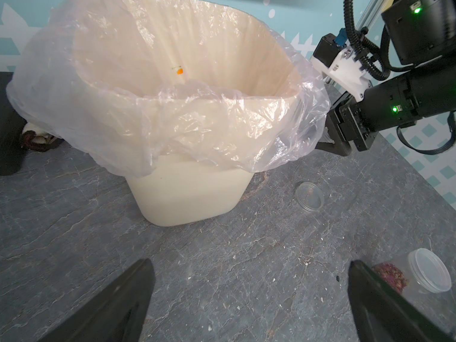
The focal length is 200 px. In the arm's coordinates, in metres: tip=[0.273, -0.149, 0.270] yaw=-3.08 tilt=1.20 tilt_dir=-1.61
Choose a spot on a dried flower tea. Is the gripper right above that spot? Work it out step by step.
Dried flower tea: at (389, 271)
Going straight down, the gripper lands at: (204, 320)
Offset right in the image ≈ 0.294 m
Offset up in the image ≈ 0.064 m
Image right, in the arm's axes = (cos(yaw), sin(yaw)) = (cos(-3.08), sin(-3.08)) = (-0.998, -0.062)
Image up, in the arm's axes = (-sin(yaw), cos(yaw)) = (0.062, -0.998)
Move = offset right × image right + offset up × image up = 0.294 × (-0.998, -0.062) + 0.064 × (0.062, -0.998) = (-0.289, -0.082) m
New position = tip + move = (0.273, -0.149) + (-0.289, -0.082) = (-0.016, -0.231) m
Distance to move = √((-0.289)² + (-0.082)²) = 0.300 m
Lined up (within 0.02 m)? 0.300 ≥ 0.02, so no
